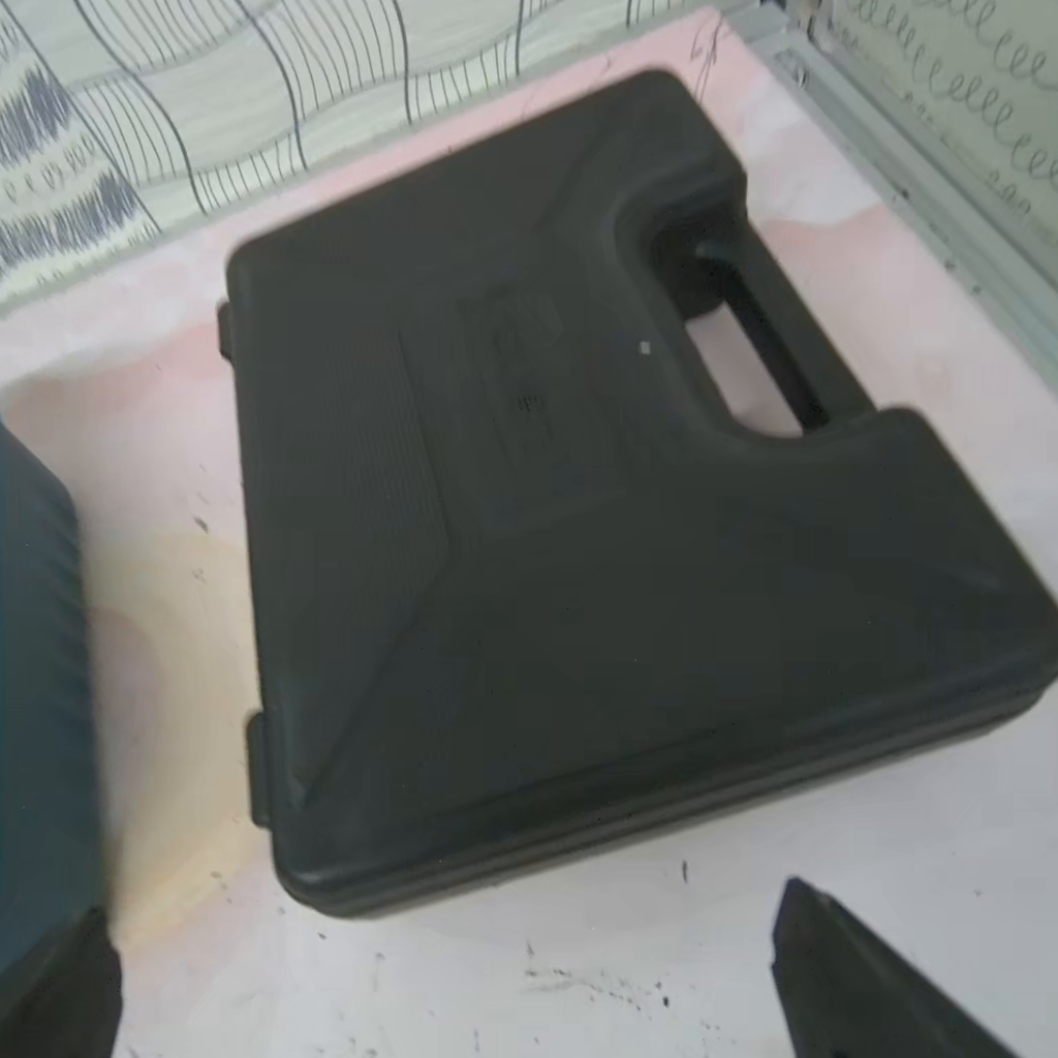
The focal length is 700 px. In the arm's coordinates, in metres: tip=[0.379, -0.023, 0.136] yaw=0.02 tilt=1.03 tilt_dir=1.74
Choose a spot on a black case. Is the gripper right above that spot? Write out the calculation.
Black case: at (599, 612)
Going straight down, the gripper lands at: (547, 967)
Offset right in the picture: about 0.025 m
Offset up in the picture: about 0.068 m
Picture right, in the arm's axes = (cos(yaw), sin(yaw)) = (cos(0.02), sin(0.02)) = (1.000, 0.020)
Picture up, in the arm's axes = (-sin(yaw), cos(yaw)) = (-0.020, 1.000)
Move = offset right * picture right + offset up * picture up = 0.025 * (1.000, 0.020) + 0.068 * (-0.020, 1.000) = (0.024, 0.069) m
Goal = tip + move = (0.379, -0.023) + (0.024, 0.069) = (0.403, 0.046) m
Distance to move = sqrt(0.024^2 + 0.069^2) = 0.073 m
Lined up (within 0.02 m)? 0.073 >= 0.02, so no
